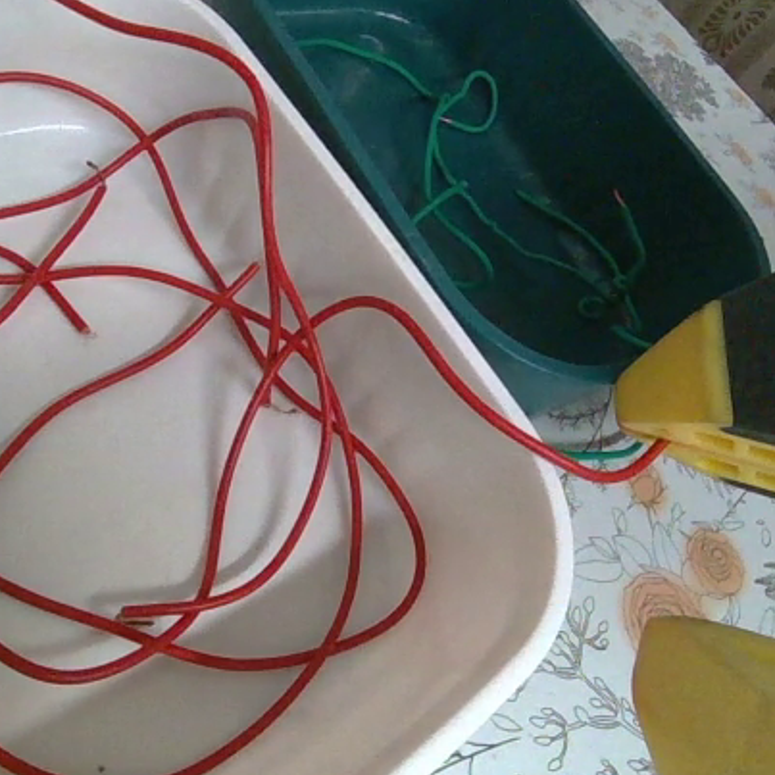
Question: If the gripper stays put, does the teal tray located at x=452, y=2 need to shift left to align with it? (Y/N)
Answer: Y

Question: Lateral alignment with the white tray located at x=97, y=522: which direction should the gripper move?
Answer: left

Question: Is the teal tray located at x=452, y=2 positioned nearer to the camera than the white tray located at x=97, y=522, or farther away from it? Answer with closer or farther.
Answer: farther

